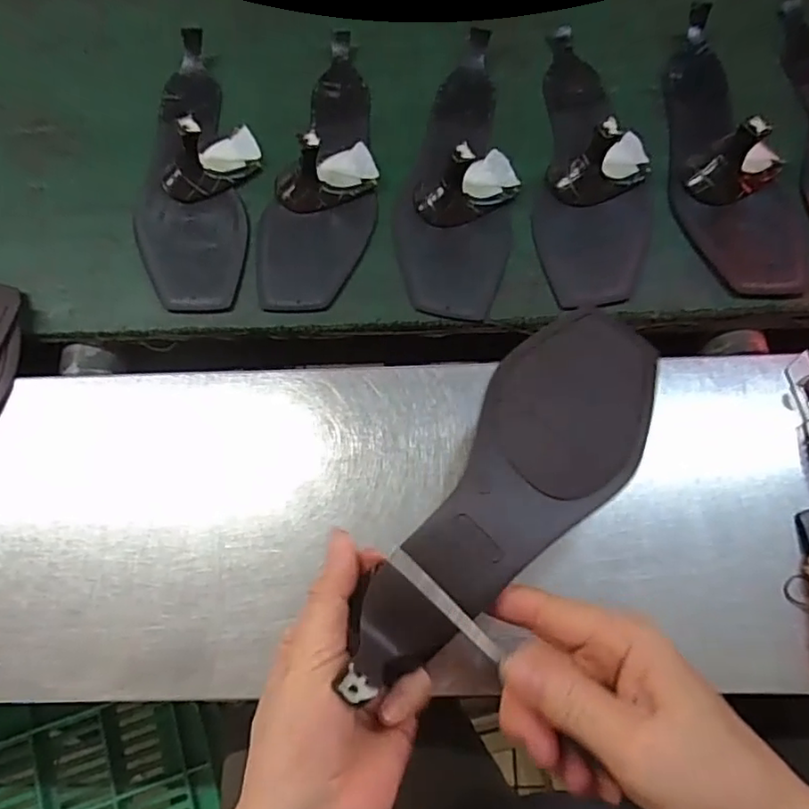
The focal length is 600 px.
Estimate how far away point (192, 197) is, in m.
0.423
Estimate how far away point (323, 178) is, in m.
0.420
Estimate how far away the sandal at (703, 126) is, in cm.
43.0
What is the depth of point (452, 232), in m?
0.414
